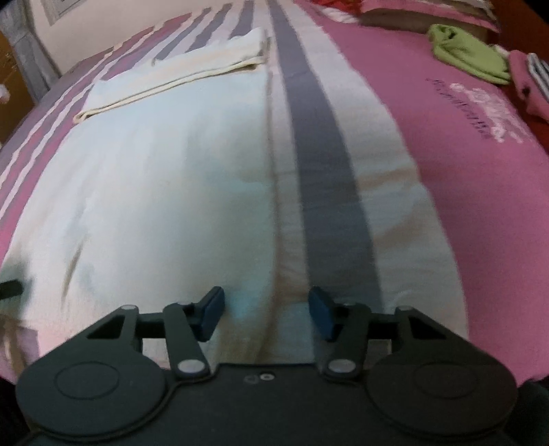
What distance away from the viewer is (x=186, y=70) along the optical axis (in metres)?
0.364

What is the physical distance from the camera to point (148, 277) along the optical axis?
17.1cm

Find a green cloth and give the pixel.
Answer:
[467, 51]

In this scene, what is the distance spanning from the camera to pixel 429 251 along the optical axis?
15.3cm

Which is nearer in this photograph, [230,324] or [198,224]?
[230,324]

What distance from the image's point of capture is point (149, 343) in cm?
13.7

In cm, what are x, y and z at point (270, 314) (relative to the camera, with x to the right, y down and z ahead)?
(0.1, 5.0, 14.9)

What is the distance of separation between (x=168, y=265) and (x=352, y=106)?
0.247 m

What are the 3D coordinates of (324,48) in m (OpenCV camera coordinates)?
(0.101, -0.329, 0.360)

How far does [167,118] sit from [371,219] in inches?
10.46

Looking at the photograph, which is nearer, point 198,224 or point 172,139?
point 198,224

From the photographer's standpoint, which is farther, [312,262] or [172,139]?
[172,139]

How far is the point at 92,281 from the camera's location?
0.173 metres

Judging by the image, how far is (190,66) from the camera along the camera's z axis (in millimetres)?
372

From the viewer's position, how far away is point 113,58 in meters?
0.654

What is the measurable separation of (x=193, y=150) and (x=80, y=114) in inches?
14.08

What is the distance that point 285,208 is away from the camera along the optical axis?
18.8 cm

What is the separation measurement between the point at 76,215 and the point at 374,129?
1.066 ft
